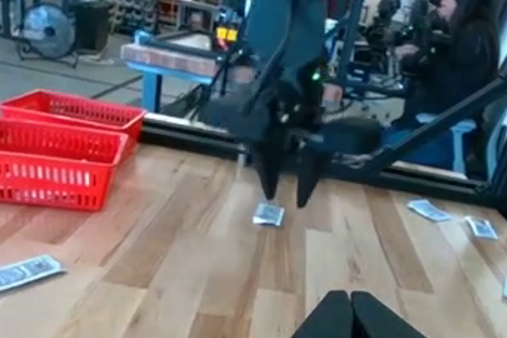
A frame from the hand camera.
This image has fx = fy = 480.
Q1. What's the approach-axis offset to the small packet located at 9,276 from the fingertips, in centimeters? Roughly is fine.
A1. 25 centimeters.

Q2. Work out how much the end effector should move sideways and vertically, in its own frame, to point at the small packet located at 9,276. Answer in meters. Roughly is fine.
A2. Shift 0.25 meters left and 0.10 meters down.

